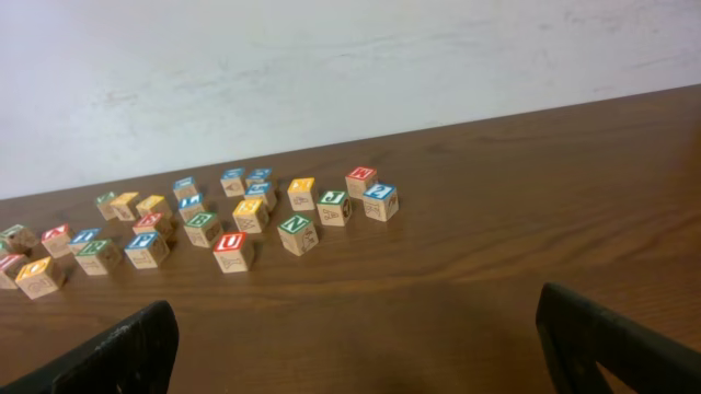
If columns are counted from the image's right edge, is the yellow-faced cube located at (39, 279)'s column number minus the K-sided block located at (234, 247)'s positive or negative?
Positive

With a barrier placed midway between the yellow-faced cube located at (39, 279) and the K-sided block located at (234, 247), which side of it in the image, left or right, would the arm reach to grab the yellow-faced cube located at (39, 279)?
Left

